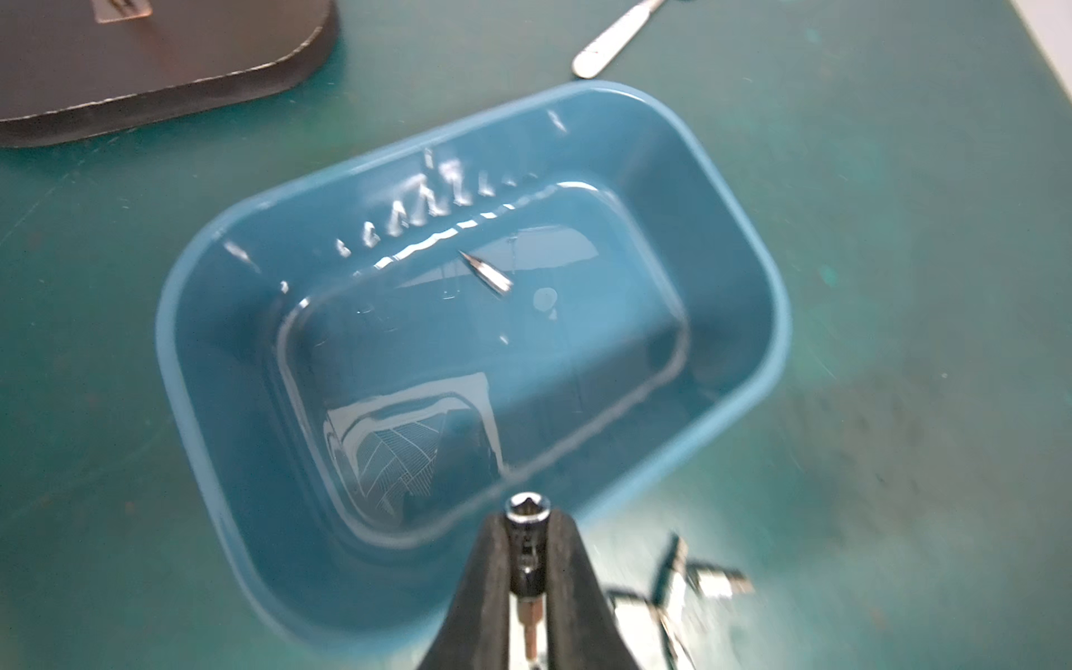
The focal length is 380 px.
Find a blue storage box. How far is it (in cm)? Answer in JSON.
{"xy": [381, 394], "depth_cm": 19.3}
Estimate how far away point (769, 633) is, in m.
0.201
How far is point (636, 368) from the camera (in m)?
0.219
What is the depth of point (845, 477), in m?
0.229
